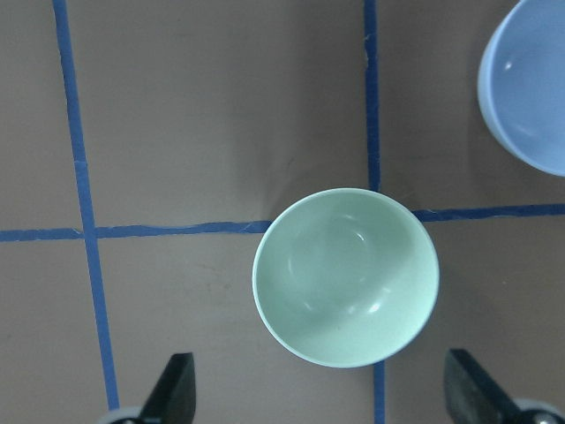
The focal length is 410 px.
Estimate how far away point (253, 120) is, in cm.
32.9
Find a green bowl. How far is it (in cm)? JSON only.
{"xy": [346, 269], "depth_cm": 34.2}
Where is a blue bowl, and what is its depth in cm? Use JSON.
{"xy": [523, 65], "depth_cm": 31.3}
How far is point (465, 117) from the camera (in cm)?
33.0
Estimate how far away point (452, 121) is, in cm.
33.1
